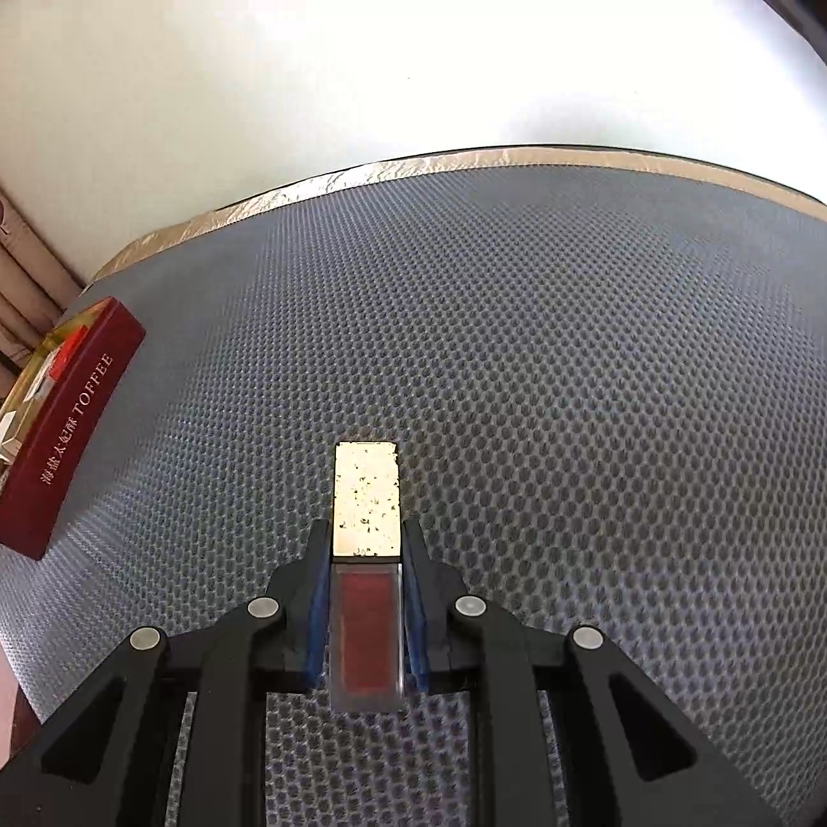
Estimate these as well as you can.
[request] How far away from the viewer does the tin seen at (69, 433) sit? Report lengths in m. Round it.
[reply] 0.24 m
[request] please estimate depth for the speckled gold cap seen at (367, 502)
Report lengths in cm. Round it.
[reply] 11 cm
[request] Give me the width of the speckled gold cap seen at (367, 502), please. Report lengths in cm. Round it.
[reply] 2 cm
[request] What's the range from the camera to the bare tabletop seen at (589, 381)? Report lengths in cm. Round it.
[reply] 14 cm
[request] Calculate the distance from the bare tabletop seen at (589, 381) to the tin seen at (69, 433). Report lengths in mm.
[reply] 331 mm
